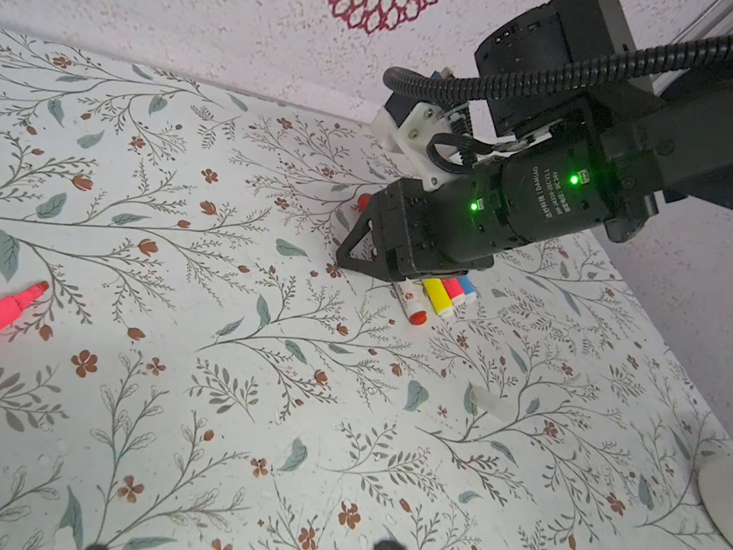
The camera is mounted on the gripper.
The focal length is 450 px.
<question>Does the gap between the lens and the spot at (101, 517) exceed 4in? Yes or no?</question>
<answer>Yes.</answer>
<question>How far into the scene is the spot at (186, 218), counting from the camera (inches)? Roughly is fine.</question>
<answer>14in.</answer>
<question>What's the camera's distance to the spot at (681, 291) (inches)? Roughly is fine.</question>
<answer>30in.</answer>
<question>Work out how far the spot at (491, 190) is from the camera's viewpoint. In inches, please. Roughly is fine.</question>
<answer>13in.</answer>
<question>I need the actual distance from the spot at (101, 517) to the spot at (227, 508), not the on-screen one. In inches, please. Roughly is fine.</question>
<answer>3in.</answer>
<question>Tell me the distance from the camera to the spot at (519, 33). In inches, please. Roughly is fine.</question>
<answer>12in.</answer>
